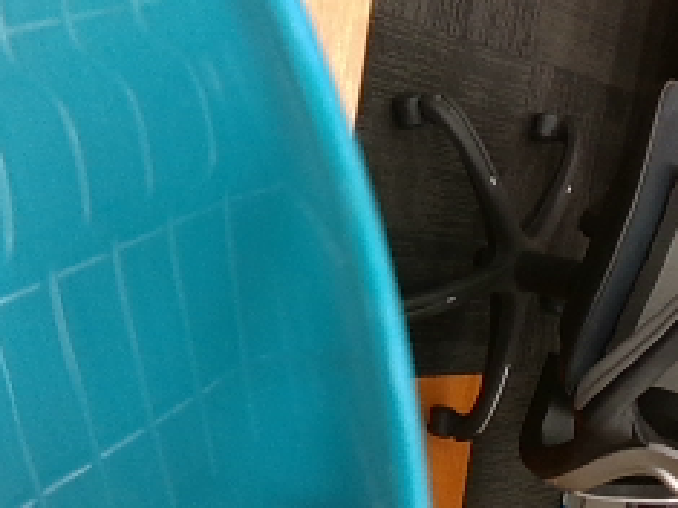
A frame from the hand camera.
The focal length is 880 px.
Which is closer to the camera if you compare point (555, 445) and point (422, 76)?
point (555, 445)
How far does the camera sit from point (509, 70)? I need it in m.
1.6
Can you tell me whether point (411, 64) or point (607, 206) is closer to the camera?
point (607, 206)
How far does point (607, 114) lie from the point of view of this shot? I need it in m.
1.8
Point (581, 183) is how far from the camera? I need it in m.
1.8
I want to know how far point (555, 445) is from point (509, 70). I need it in m.
0.7
Straight-line distance, point (607, 206) to point (422, 76)? I need it in m.
0.4
Estimate the real-world distance between point (607, 114) and point (411, 64). I need it in m.
0.6
